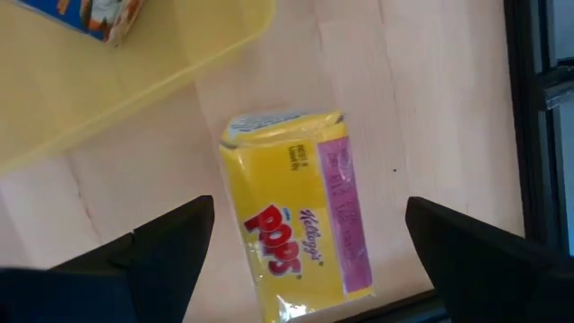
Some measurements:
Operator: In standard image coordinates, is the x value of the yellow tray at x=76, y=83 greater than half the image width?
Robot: No.
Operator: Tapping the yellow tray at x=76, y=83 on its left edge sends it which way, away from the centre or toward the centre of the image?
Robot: Toward the centre.
